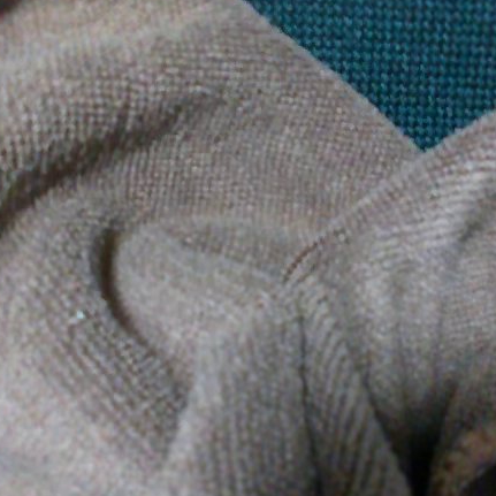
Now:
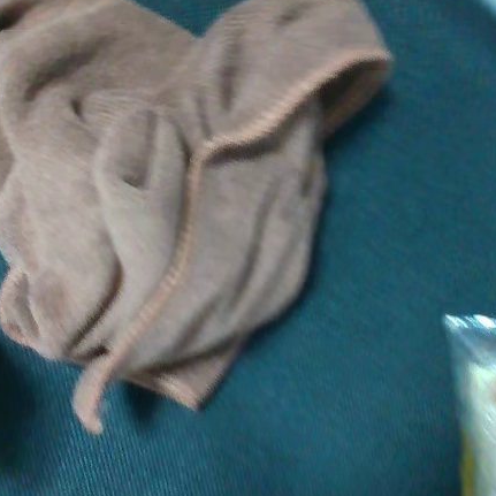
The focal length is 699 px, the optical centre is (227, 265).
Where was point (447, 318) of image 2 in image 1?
out of view
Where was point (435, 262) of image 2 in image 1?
out of view
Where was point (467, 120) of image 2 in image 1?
out of view
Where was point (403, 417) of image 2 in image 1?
out of view
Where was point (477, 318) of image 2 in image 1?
out of view
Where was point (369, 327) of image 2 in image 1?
out of view
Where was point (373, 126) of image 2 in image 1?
out of view
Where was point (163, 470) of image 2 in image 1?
out of view
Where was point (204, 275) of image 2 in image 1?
out of view
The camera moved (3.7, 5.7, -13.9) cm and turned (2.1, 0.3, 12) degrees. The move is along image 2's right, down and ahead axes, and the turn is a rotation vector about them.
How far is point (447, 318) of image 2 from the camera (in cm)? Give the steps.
Match in image 1: out of view, so can't triangulate
Depth: about 30.0 cm
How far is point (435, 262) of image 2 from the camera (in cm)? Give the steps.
Match in image 1: out of view, so can't triangulate
Depth: about 29.6 cm
